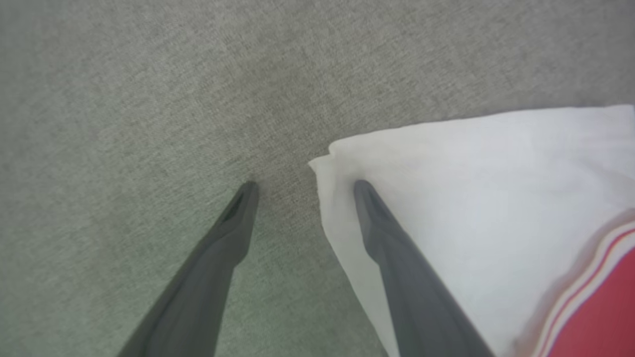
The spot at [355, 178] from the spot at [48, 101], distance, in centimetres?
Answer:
Around 14.9 cm, point to point.
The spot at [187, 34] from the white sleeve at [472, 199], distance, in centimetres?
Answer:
Around 14.5 cm, point to point.
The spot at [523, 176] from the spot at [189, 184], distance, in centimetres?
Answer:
Around 14.7 cm, point to point.
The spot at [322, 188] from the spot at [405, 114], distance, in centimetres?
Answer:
Around 4.8 cm, point to point.
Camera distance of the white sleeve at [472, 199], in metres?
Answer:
Approximately 0.105 m.
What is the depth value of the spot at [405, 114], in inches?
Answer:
About 4.1 in from the camera.
